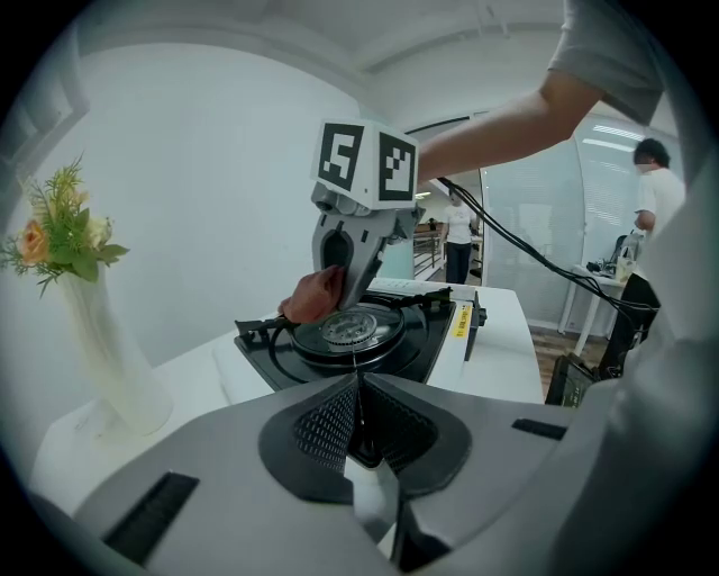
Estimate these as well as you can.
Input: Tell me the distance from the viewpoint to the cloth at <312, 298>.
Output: 159 mm
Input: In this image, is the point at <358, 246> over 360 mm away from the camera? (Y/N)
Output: N
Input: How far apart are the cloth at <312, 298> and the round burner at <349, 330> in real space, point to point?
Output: 55 mm
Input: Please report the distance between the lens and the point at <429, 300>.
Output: 220 mm
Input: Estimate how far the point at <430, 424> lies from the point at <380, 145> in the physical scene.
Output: 160 mm
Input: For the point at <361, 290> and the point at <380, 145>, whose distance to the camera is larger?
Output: the point at <361, 290>
